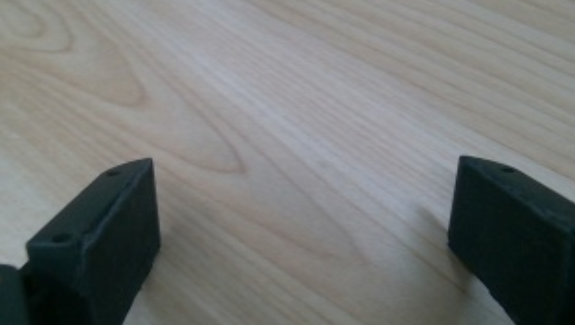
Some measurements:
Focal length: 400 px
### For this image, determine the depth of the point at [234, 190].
11 centimeters

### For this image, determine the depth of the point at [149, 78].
13 centimeters

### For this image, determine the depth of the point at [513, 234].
7 centimeters

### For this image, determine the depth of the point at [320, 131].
12 centimeters

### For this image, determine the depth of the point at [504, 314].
10 centimeters

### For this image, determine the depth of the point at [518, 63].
14 centimeters

